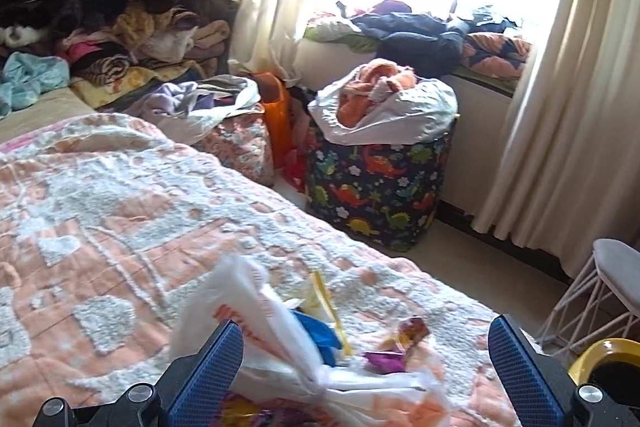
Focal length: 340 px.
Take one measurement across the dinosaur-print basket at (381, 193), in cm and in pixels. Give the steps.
Actual size ≈ 50.8 cm
Edges: (306, 186), (441, 186)
Size in pixels = 441 − 306 = 135 px
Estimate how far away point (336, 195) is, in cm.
121.7
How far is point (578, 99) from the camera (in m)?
0.957
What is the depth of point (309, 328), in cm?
20.1
